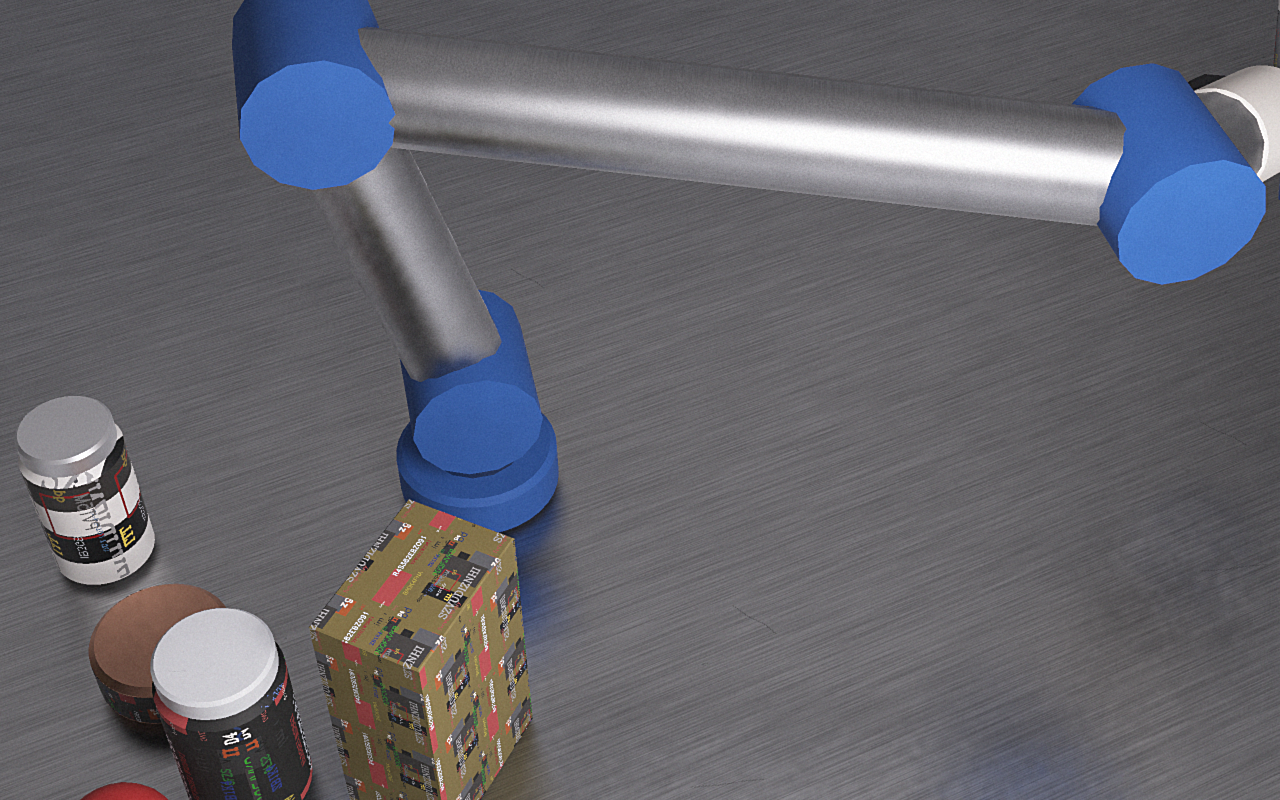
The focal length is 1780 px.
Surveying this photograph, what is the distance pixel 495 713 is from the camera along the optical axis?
996 millimetres

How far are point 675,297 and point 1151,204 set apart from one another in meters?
0.483

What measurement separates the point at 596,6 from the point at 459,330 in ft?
2.073

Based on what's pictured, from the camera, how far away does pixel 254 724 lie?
37.00 inches

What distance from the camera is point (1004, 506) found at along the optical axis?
1170 millimetres

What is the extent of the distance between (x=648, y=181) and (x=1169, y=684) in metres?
0.586

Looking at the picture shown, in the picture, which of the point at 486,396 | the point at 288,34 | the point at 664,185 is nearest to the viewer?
the point at 288,34

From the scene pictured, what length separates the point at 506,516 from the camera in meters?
1.149

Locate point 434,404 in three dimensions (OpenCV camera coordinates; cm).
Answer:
(-12.5, 0.3, 107.8)

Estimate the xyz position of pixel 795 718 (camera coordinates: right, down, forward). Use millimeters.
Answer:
(92, 189, 1054)

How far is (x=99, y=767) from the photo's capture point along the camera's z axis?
103.8 cm

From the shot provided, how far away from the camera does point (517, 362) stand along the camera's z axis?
1.104 metres

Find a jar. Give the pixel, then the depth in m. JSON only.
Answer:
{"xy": [230, 709], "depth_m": 0.926}

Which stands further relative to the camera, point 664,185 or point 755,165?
point 664,185

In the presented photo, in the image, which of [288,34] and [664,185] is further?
[664,185]

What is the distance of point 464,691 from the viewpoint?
3.094 feet

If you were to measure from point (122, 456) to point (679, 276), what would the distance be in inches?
17.62

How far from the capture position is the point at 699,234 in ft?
4.510
